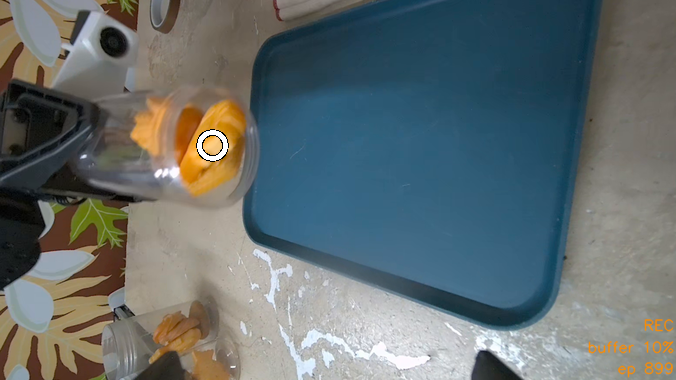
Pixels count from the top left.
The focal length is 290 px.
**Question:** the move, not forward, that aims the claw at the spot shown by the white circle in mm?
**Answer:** left by 60 millimeters; up by 44 millimeters

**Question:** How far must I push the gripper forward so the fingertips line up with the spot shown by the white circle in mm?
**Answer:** 86 millimeters

